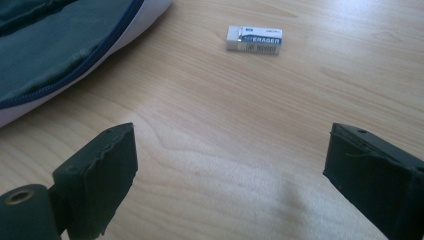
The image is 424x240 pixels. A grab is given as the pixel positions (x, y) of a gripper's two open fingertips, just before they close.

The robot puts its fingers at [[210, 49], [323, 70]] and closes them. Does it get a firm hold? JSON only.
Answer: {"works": false, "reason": "slips"}

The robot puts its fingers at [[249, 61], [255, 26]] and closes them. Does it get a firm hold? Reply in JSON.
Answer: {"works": true}

